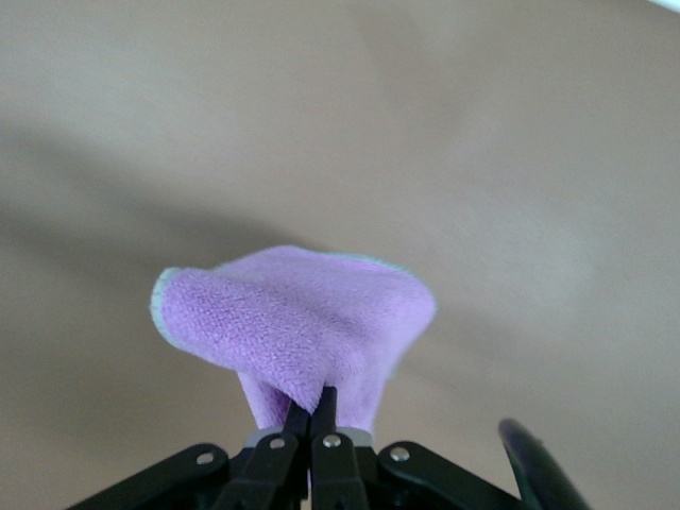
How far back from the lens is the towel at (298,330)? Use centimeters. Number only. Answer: 15.5
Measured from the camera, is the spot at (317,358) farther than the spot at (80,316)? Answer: no
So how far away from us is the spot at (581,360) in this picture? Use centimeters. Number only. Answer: 46.7
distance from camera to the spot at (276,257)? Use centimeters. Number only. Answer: 21.6
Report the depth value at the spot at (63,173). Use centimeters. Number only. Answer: 48.0
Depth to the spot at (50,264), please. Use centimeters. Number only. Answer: 48.9
